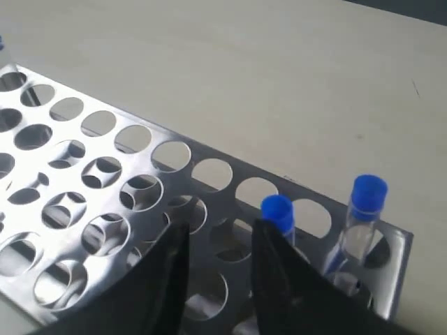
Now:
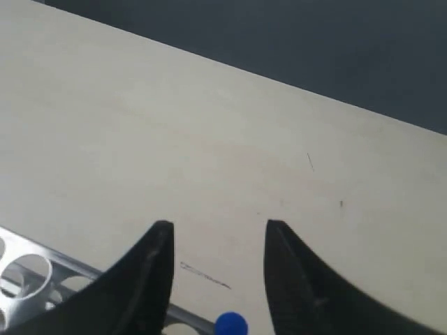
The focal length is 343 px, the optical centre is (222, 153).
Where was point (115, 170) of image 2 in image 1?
[216, 97]
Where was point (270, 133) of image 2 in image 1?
[369, 62]
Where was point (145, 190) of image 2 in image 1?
[244, 115]
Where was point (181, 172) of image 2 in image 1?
[278, 98]
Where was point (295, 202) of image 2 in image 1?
[397, 127]
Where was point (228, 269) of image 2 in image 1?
[328, 185]
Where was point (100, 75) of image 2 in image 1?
[195, 12]
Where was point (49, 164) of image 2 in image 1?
[159, 91]
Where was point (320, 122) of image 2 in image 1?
[427, 50]
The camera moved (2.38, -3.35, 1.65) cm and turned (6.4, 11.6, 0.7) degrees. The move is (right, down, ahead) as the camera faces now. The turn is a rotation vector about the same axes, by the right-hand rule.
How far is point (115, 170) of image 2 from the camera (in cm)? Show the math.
Same point in image 1: (216, 97)
Lens distortion: small
Corrected for the turn = (216, 97) rotated by (-6.4, -11.6, -0.7) degrees = (145, 136)
Disparity in y = 136 - 170 = -34 px
Pixels from centre = 136 - 153 = -17 px
Depth = (focal length * move down - pixels from centre * move ahead) / disparity = (343 * (-3.35) - (-17) * 1.65) / (-34) = (-1149.05 - (-28.05)) / (-34) = -1121 / (-34) = 33.0 cm
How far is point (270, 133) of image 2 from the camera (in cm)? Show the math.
Same point in image 1: (369, 62)
Lens distortion: small
Corrected for the turn = (369, 62) rotated by (-6.4, -11.6, -0.7) degrees = (289, 105)
Disparity in y = 105 - 133 = -28 px
Pixels from centre = 105 - 153 = -48 px
Depth = (focal length * move down - pixels from centre * move ahead) / disparity = (343 * (-3.35) - (-48) * 1.65) / (-28) = (-1149.05 - (-79.2)) / (-28) = -1069.85 / (-28) = 38.2 cm
